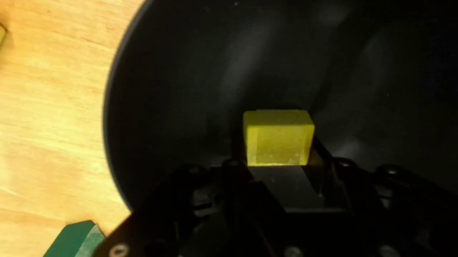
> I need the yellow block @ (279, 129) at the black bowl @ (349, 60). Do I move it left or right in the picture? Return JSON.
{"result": "right"}
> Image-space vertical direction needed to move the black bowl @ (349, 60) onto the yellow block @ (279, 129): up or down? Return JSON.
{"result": "down"}
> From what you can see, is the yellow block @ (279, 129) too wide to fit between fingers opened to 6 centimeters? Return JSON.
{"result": false}
